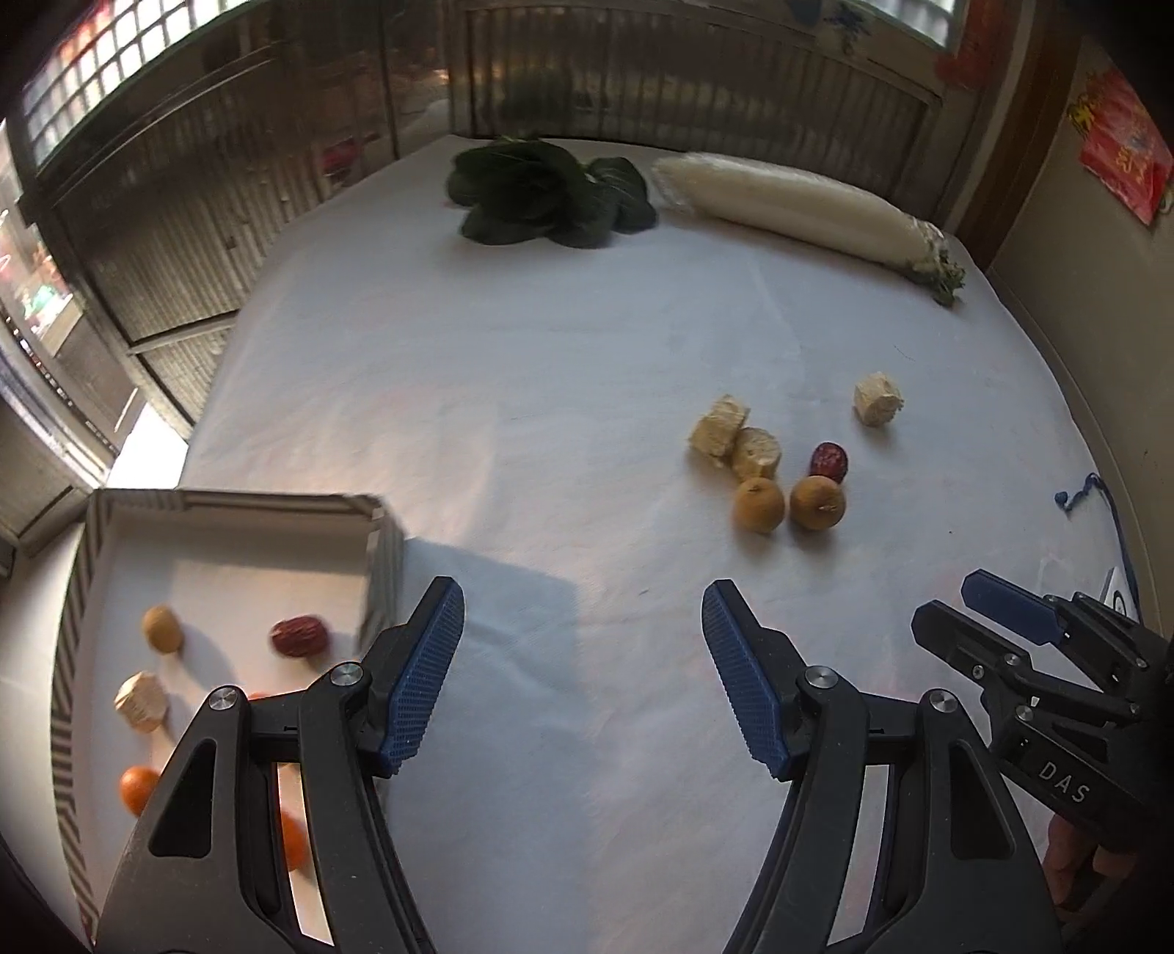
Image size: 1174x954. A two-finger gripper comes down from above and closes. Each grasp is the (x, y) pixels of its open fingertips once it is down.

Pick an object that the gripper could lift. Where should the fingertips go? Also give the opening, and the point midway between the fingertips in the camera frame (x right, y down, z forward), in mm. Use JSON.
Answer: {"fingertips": [[795, 470], [830, 549]], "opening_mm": 44, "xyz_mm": [114, 14, 202]}

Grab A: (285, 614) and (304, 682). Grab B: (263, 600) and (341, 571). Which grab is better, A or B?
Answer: A

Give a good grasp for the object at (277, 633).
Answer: [[299, 603], [319, 682]]

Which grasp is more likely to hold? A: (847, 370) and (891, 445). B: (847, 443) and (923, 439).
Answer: A

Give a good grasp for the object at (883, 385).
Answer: [[832, 376], [908, 440]]

